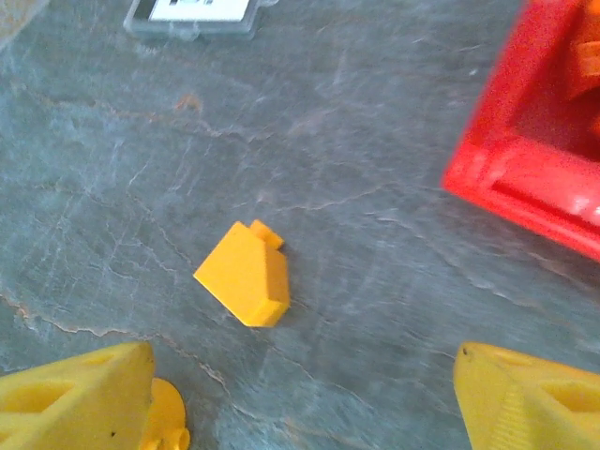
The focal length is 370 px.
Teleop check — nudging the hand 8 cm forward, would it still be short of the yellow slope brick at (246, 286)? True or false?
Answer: false
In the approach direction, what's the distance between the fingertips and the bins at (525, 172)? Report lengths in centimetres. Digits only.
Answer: 4.7
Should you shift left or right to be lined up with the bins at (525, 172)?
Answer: right
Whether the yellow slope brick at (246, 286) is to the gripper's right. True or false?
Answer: false
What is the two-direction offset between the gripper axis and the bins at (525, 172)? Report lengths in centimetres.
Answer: right 7.3, up 3.4
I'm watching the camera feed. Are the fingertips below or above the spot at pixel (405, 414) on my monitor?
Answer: above
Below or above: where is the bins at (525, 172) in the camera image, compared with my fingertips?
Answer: above
